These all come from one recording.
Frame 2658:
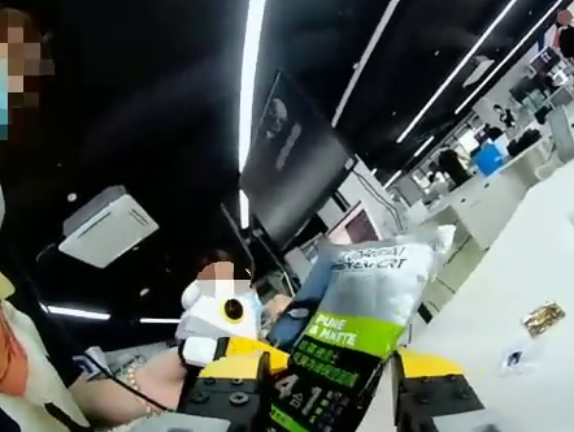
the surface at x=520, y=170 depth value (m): 1.960
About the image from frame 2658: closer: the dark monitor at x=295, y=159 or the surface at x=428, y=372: surface at x=428, y=372
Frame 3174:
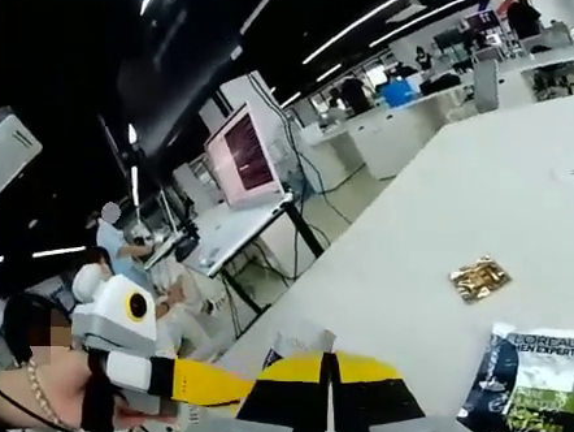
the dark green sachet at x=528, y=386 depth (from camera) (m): 0.121
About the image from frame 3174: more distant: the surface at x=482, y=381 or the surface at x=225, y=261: surface at x=225, y=261
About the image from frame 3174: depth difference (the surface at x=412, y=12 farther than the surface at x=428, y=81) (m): 1.890
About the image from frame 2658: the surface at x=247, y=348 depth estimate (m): 0.165
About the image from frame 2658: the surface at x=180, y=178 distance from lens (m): 3.076
